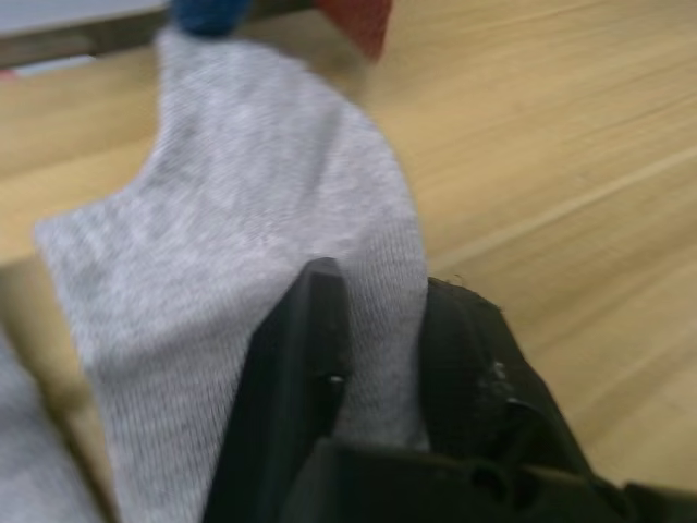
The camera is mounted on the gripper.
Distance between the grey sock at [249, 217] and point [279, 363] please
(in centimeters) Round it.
5
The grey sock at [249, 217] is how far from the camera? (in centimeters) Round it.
10
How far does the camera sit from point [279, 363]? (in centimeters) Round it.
7
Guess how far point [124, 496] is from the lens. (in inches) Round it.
3
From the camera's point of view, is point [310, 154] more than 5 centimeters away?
Yes
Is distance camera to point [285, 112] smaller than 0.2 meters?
Yes
